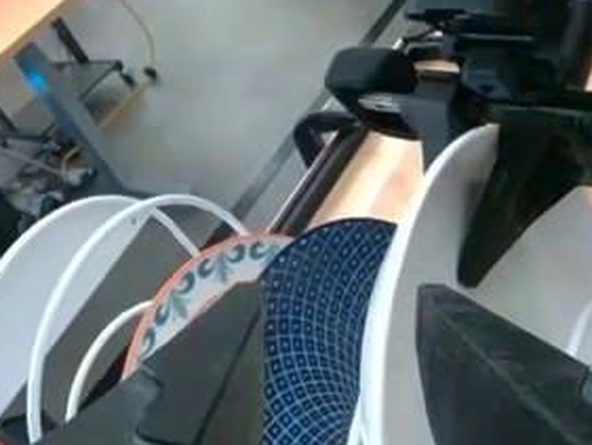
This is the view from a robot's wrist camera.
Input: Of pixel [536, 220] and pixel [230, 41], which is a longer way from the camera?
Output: Pixel [230, 41]
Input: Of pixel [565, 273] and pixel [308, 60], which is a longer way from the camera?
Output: Pixel [308, 60]
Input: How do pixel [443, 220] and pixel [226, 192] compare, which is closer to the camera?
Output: Pixel [443, 220]
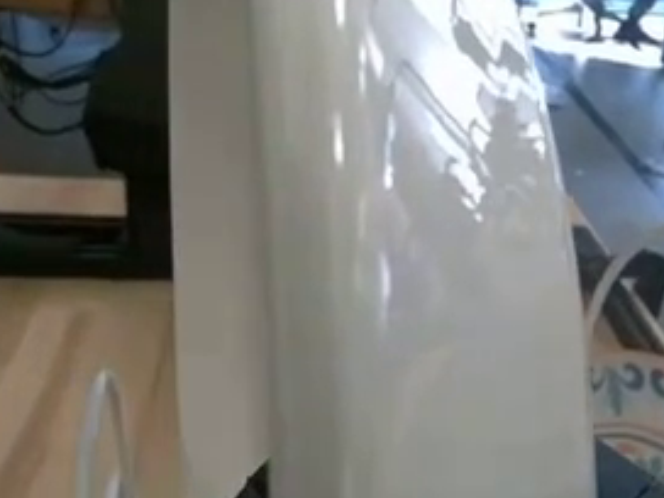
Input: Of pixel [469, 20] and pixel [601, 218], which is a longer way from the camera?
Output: Pixel [601, 218]
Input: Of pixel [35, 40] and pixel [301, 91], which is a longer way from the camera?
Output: Pixel [35, 40]
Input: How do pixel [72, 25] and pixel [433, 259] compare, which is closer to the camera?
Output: Pixel [433, 259]
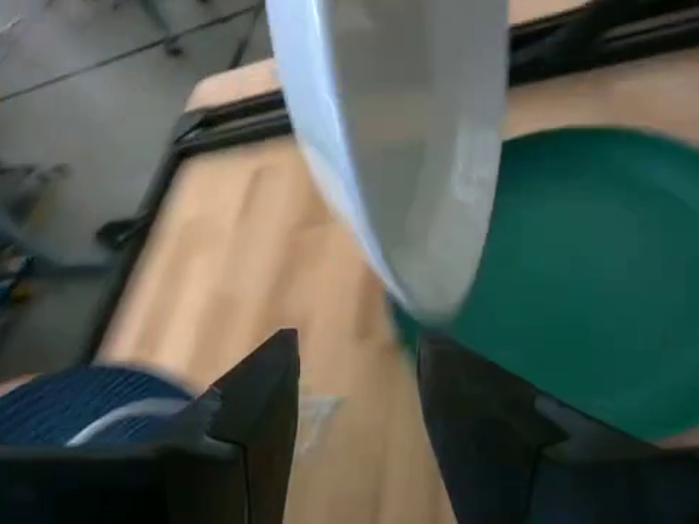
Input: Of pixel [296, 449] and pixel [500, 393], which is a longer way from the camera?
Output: Pixel [296, 449]
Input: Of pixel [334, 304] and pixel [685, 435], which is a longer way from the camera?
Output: Pixel [334, 304]
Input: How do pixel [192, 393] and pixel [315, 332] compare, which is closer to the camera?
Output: Pixel [192, 393]
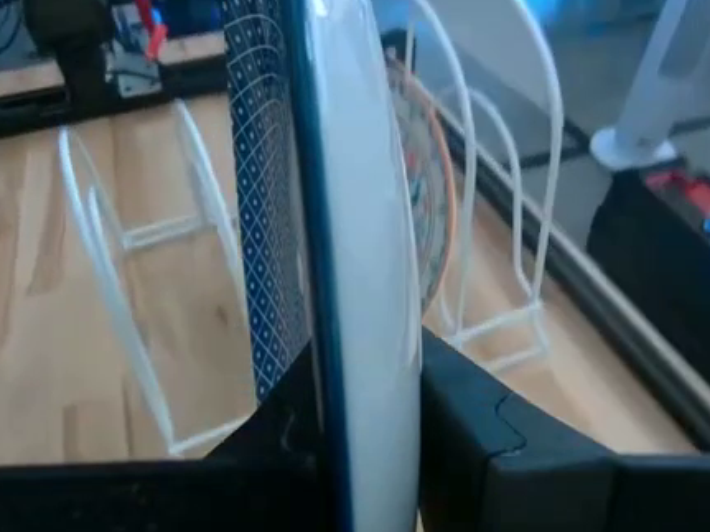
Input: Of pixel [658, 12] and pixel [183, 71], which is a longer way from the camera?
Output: Pixel [658, 12]
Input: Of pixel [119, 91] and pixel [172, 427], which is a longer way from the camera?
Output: Pixel [119, 91]
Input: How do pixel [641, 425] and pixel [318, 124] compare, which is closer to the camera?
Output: Pixel [318, 124]
